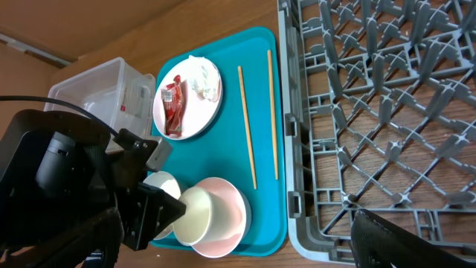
Question: I need to line up with the white plate at (201, 111). How far sideways?
Answer: Something like 75 millimetres left.

Question: how far left-right is the teal tray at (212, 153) relative to the hand
Answer: 48 millimetres left, more or less.

Question: gripper pushed 100 millimetres where it points... still short of the white cup at (202, 226)?
Answer: yes

Question: State whether the white cup at (202, 226) appears left or right of the gripper.
Answer: Left.

Question: How far away does the teal tray sit from the point where this was shot?
Answer: That's 466 millimetres.

